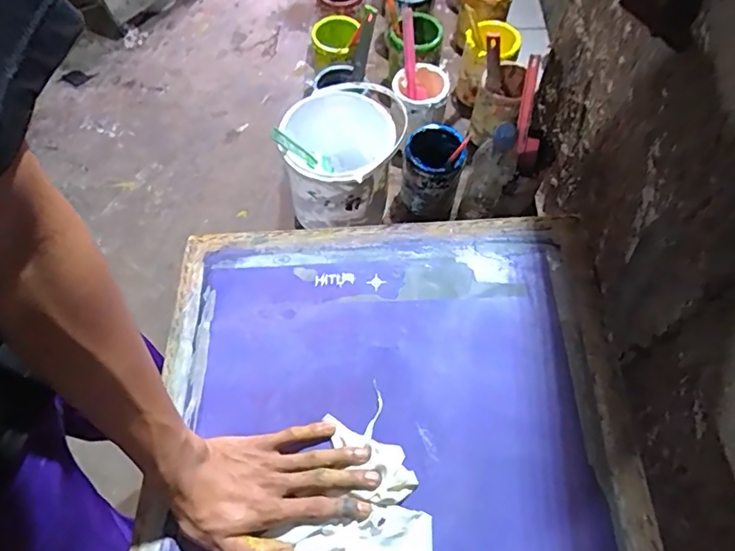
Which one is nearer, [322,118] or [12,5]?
[12,5]

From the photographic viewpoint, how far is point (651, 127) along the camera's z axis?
80.2 cm

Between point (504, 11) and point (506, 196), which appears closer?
point (506, 196)

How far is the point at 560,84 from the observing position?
3.965 ft

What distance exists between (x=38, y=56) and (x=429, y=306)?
39.3 cm

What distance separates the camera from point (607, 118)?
973 millimetres

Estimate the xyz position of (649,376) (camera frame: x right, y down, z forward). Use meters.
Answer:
(0.448, 0.161, 0.811)

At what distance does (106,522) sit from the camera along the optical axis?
626 mm

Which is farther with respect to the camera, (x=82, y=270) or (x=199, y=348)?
(x=199, y=348)

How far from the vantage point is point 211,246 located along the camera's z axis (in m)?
0.59

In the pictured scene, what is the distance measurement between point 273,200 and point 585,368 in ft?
4.47

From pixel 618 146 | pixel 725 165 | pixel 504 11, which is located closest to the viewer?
pixel 725 165

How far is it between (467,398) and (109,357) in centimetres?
32.4

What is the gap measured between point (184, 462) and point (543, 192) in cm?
113.7

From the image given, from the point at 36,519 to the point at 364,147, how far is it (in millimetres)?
731

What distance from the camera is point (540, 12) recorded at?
72.36 inches

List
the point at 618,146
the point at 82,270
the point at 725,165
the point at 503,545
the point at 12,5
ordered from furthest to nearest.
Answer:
1. the point at 618,146
2. the point at 725,165
3. the point at 503,545
4. the point at 82,270
5. the point at 12,5

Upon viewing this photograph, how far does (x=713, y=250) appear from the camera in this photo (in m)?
0.63

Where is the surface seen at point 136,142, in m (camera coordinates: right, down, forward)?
(-0.840, -0.484, 1.820)

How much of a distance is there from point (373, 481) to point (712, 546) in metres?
0.52

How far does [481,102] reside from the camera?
0.97 metres

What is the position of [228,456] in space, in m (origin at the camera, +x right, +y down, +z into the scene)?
(-0.127, 0.165, 0.459)

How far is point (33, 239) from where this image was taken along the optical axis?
28.4cm
